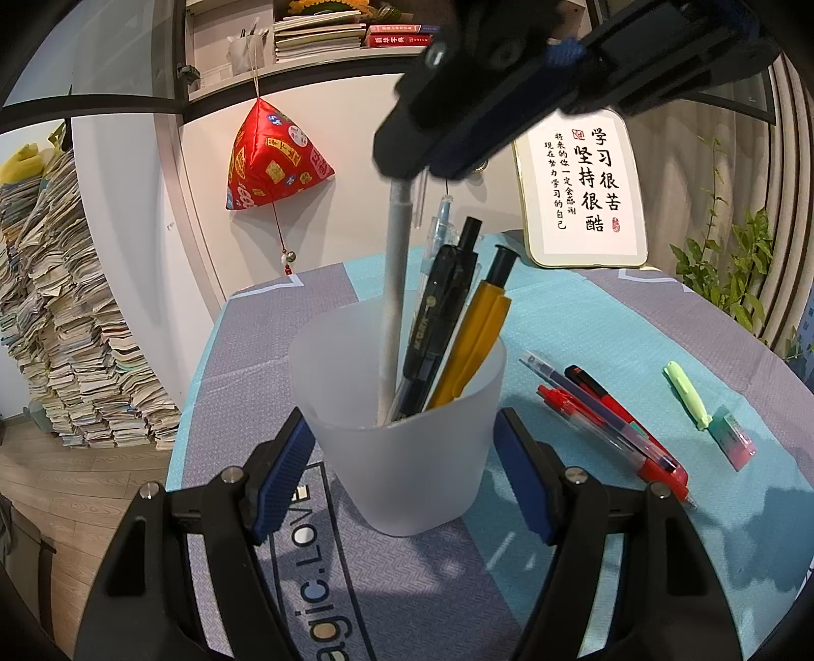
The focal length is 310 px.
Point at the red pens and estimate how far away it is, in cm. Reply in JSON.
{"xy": [580, 409], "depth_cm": 17.5}
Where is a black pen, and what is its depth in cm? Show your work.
Pixel: (443, 305)
Endpoints: (417, 315), (455, 326)
Span in the image = √((455 - 417)² + (326 - 315)²) = 40 px
Physical span ≈ 1.2 cm
Distance = focal length × physical span / span in the image = 310 × 1.2 / 40 = 9.3 cm
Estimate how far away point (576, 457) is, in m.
0.152
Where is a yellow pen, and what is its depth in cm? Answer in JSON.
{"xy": [473, 346], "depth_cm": 9.9}
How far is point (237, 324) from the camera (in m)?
0.314
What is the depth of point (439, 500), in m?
0.109
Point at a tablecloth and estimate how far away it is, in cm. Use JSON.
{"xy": [585, 326], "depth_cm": 25.3}
